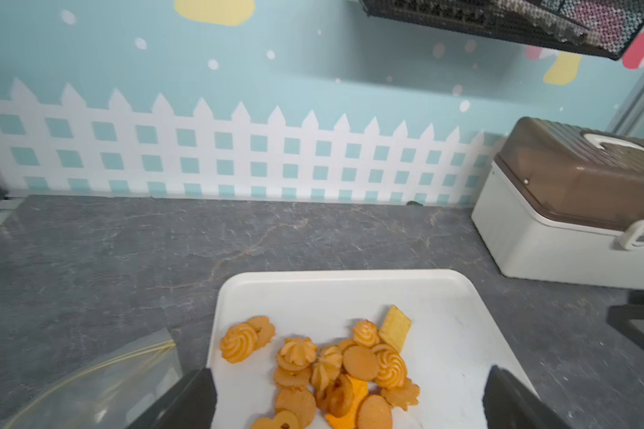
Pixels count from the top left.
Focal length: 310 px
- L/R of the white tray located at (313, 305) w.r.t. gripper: left
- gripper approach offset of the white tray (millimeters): 260
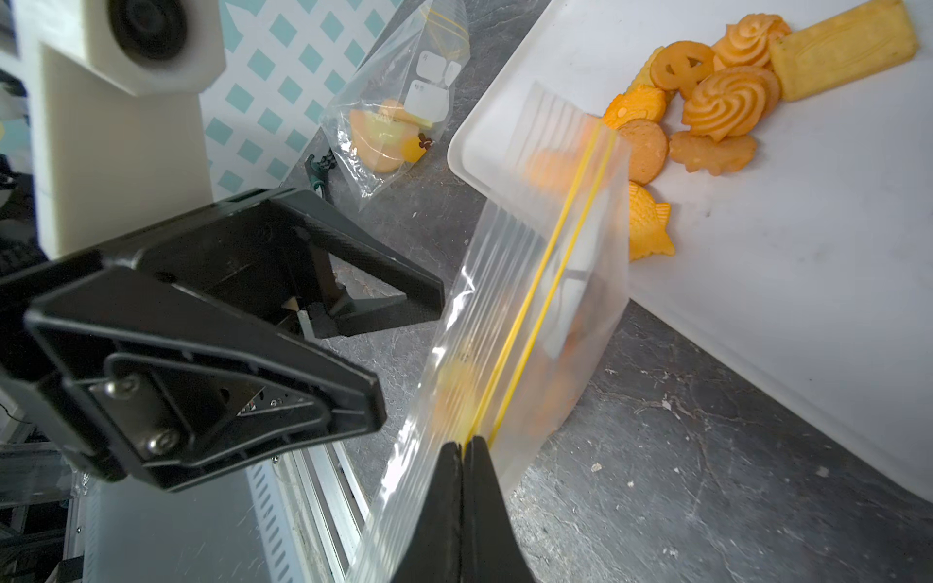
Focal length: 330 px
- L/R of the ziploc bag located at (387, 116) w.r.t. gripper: left
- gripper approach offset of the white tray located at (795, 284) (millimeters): 97
